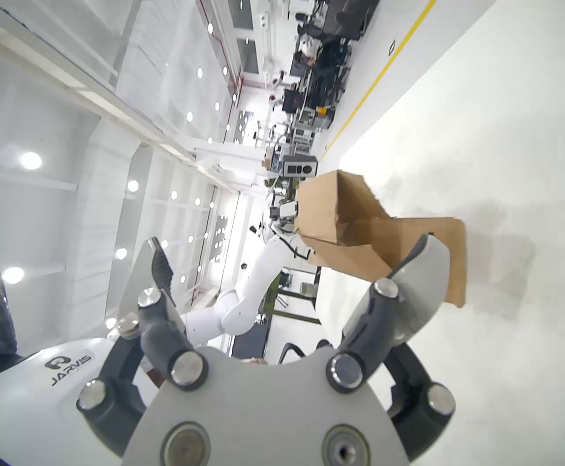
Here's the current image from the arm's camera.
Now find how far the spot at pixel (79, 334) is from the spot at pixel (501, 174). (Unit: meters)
About 5.18 meters apart.

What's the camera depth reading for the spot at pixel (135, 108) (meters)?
Roughly 3.82 meters.

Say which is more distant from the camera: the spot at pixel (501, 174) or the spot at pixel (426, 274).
I'd go with the spot at pixel (501, 174).

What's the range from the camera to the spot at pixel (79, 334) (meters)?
Looks like 3.29 meters.

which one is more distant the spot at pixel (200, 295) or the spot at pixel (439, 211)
The spot at pixel (200, 295) is farther.

